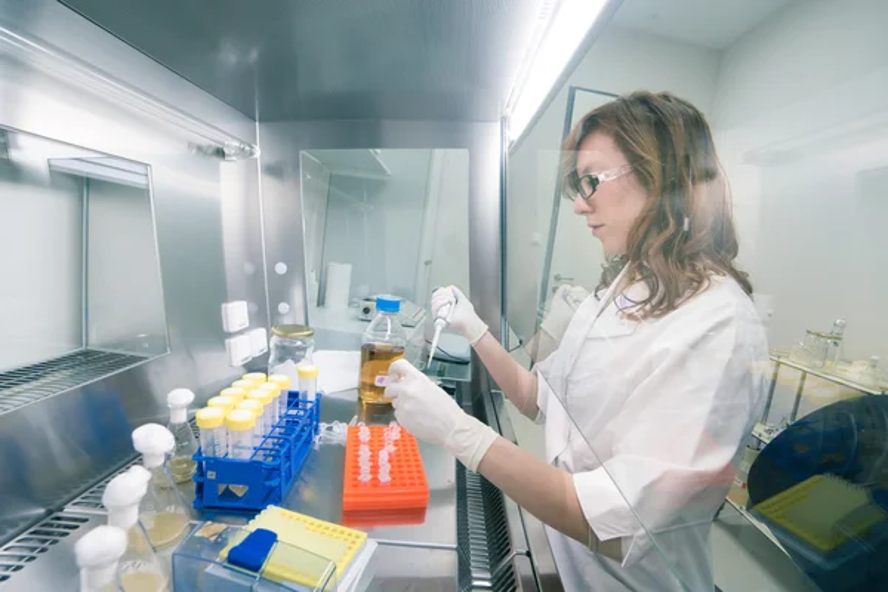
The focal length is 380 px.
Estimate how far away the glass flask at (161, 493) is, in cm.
61.4
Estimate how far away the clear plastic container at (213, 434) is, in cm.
68.1
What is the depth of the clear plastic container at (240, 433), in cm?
70.5
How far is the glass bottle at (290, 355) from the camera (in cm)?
126.7
